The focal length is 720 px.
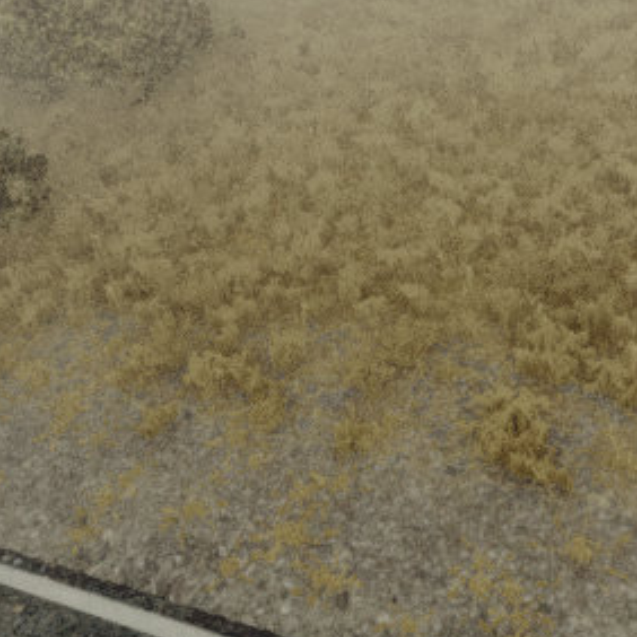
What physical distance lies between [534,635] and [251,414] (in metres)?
3.43

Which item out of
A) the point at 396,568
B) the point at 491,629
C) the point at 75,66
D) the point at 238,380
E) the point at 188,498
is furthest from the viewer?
the point at 75,66

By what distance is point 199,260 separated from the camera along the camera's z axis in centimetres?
986

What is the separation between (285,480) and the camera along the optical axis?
7.25 metres

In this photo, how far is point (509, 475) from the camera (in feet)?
21.8

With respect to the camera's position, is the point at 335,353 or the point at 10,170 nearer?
the point at 335,353

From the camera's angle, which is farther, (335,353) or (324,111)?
(324,111)

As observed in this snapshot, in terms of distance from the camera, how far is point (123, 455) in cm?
803

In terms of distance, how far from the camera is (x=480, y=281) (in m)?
8.57

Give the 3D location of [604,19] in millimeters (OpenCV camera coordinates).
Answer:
(4356, -4604, 10869)

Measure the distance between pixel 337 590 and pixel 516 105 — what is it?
24.0ft

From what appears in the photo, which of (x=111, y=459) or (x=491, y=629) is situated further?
(x=111, y=459)

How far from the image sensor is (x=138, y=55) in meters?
12.8

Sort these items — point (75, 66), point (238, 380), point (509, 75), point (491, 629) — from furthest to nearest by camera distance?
1. point (75, 66)
2. point (509, 75)
3. point (238, 380)
4. point (491, 629)

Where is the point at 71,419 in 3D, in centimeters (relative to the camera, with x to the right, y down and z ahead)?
(-294, 116, 858)

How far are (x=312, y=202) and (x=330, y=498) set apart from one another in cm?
479

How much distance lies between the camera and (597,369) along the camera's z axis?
7165 mm

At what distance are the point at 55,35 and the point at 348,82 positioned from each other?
4.64m

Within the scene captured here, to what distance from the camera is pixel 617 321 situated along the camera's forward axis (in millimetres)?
7209

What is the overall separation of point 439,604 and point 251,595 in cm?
164

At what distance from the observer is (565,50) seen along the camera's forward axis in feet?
36.5

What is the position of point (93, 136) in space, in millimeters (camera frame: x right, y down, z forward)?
(-4168, -3389, 13056)

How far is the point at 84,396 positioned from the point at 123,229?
3.17 m
